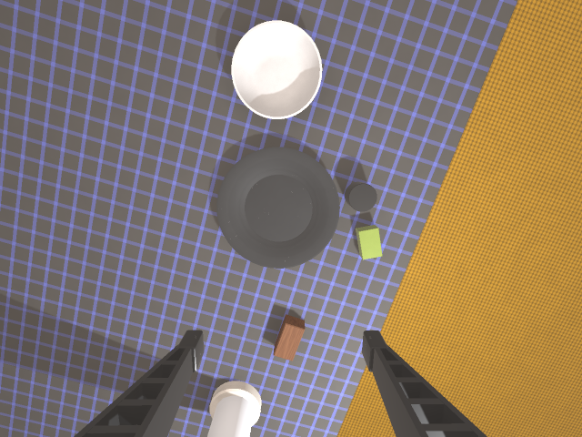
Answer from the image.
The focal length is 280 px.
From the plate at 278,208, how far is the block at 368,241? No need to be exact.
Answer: Looks like 15 centimetres.
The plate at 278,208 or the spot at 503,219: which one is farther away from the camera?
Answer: The farther one is the spot at 503,219.
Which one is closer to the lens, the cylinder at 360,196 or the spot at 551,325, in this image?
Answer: It looks like the cylinder at 360,196 is nearer.
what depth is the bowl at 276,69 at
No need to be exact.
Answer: The depth is 39 centimetres.
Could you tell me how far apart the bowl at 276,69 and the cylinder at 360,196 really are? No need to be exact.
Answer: I get 21 centimetres.
